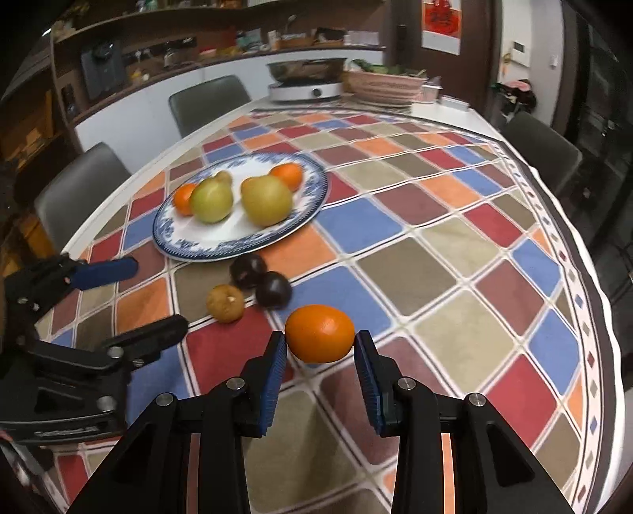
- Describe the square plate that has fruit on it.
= The plate with fruit on it is oval rather than square, and it is white with a blue patterned rim.
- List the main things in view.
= Tiled table, patterned plate, assorted fruit, chairs, pink basket-like bowl, kitchen scale, shelves, robot grippers
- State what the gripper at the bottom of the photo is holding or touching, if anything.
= Its open fingers are on either side of an orange fruit, but it does not appear to be gripping it yet.
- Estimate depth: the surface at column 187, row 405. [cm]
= 6.3
